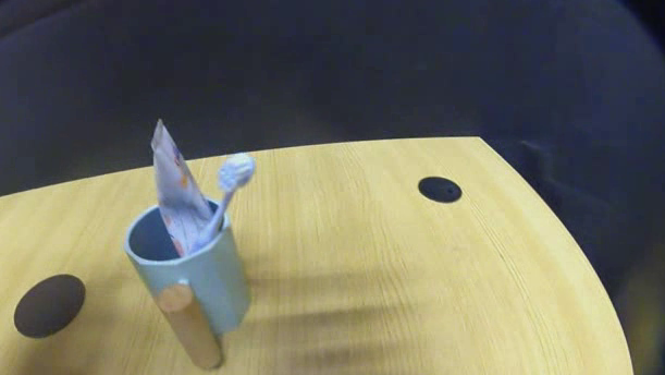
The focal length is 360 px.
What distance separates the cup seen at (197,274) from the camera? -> about 0.201 m
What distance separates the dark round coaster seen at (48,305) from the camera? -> about 0.251 m
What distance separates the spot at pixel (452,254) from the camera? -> about 0.329 m
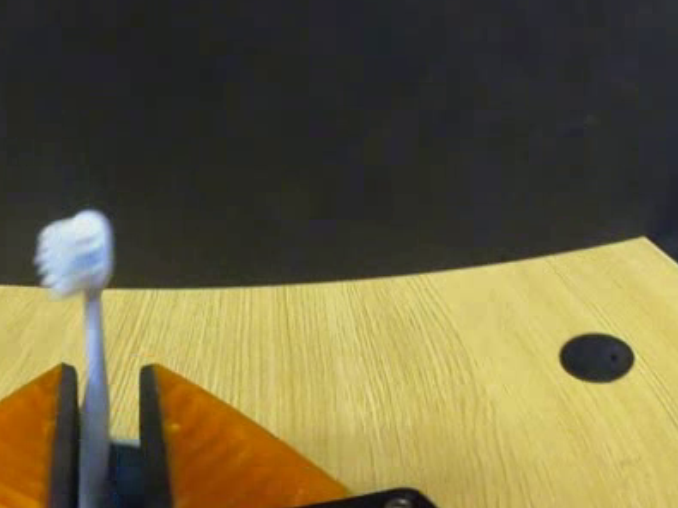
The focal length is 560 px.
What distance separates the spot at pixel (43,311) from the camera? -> about 0.345 m
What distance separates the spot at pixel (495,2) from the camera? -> about 0.303 m
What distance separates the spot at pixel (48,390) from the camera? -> about 0.122 m
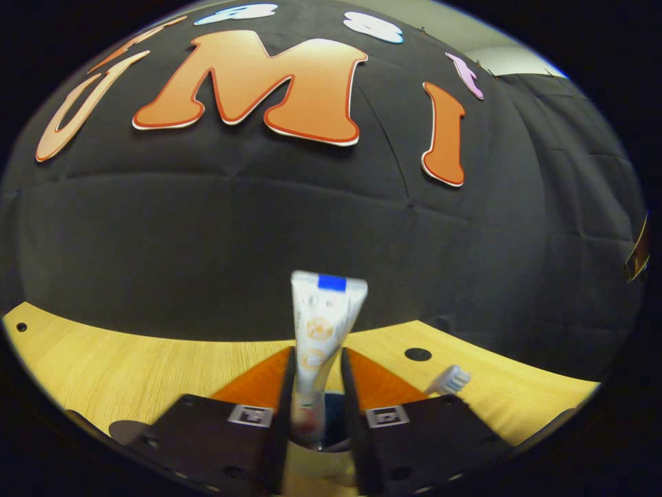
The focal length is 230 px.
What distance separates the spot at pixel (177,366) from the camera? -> about 0.233 m
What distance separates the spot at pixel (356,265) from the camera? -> about 0.395 m
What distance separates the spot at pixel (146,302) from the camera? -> about 0.250 m
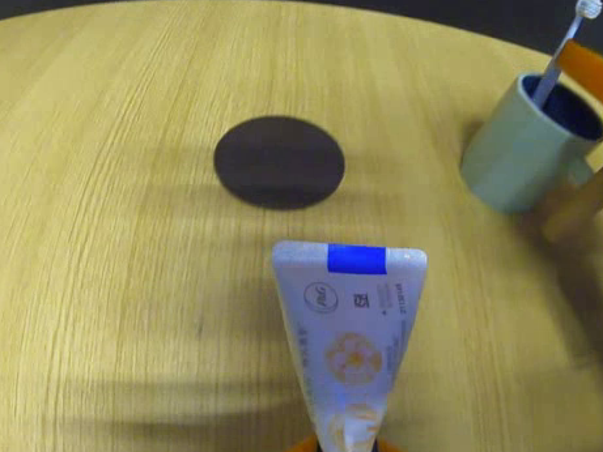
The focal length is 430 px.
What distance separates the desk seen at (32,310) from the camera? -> about 0.201 m
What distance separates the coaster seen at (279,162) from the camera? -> about 0.280 m
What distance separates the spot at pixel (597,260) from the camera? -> about 0.278 m
